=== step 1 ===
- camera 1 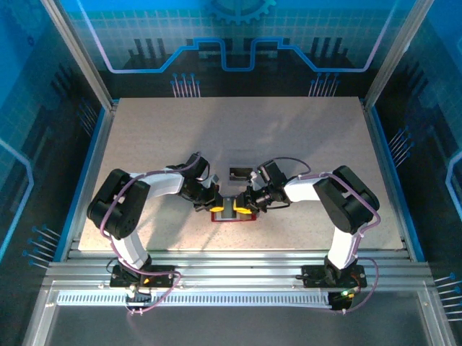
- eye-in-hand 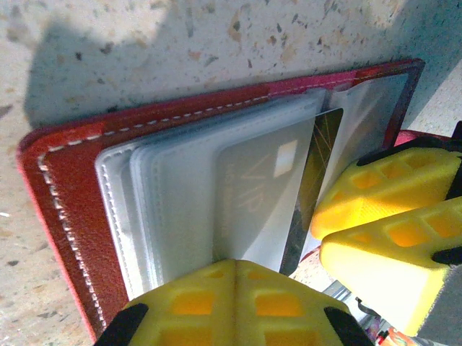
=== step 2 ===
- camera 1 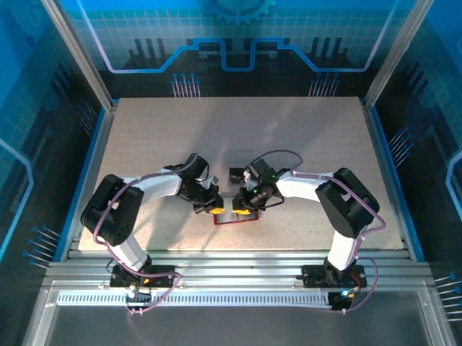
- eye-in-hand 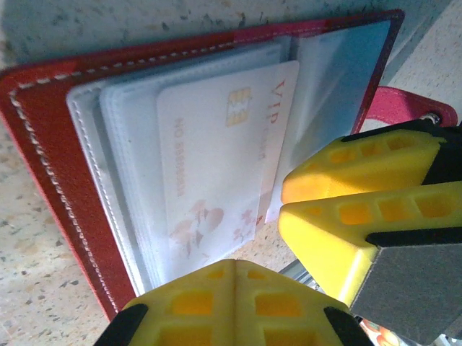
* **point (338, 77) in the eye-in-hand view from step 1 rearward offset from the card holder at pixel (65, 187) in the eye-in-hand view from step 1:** 1.5 inches
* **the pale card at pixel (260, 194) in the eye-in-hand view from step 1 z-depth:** 3.5 inches
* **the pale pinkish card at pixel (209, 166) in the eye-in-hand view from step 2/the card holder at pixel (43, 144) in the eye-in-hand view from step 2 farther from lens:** the pale pinkish card
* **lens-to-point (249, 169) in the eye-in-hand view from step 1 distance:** 3.1 inches
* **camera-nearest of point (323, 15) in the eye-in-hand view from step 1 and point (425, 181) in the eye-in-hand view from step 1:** point (323, 15) in the eye-in-hand view from step 1
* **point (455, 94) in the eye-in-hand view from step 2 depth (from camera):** 12.6 inches
